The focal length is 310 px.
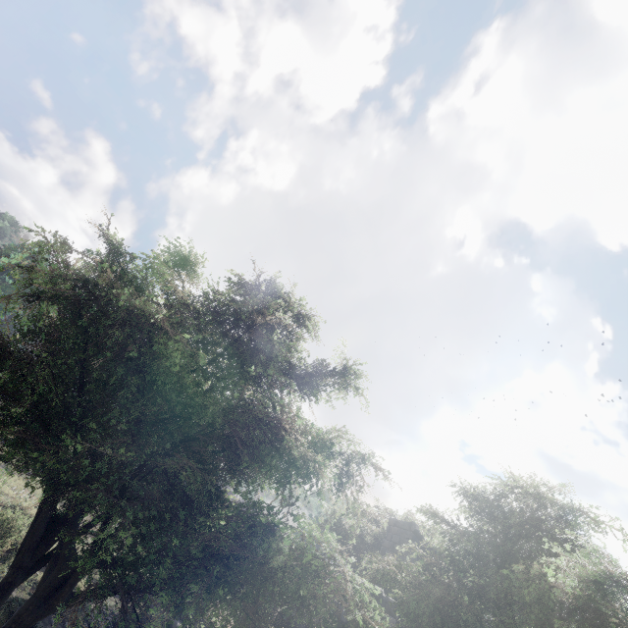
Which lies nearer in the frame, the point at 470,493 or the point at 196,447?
the point at 196,447

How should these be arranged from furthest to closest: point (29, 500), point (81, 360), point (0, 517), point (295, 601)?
1. point (29, 500)
2. point (0, 517)
3. point (81, 360)
4. point (295, 601)

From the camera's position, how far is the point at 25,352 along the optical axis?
15.1ft

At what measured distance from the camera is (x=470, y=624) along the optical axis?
19.0ft

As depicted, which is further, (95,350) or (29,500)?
(29,500)

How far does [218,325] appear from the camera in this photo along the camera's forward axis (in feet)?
19.1

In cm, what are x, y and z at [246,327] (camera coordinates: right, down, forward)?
(-129, 25, 601)

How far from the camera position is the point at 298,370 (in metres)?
7.02

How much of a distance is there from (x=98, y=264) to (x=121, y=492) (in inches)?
127

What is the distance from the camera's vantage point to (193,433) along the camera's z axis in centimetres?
430

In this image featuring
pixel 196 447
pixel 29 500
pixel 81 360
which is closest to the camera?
pixel 196 447

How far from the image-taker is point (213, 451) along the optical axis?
4.29 m

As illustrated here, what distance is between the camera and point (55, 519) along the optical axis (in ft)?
18.9

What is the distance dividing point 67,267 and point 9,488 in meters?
14.8

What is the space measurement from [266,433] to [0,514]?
1257 cm

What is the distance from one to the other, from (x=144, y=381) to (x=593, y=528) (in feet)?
26.1

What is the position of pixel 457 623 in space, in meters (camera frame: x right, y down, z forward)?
(2.62, 5.65, 5.73)

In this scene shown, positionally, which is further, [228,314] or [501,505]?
[501,505]

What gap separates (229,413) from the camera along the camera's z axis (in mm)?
4617

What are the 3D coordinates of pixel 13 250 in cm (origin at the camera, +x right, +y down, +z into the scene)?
(-2749, -579, 2870)

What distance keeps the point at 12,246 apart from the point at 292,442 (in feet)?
123

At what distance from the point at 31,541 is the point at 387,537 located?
18.4 metres

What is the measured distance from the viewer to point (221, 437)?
4707 mm
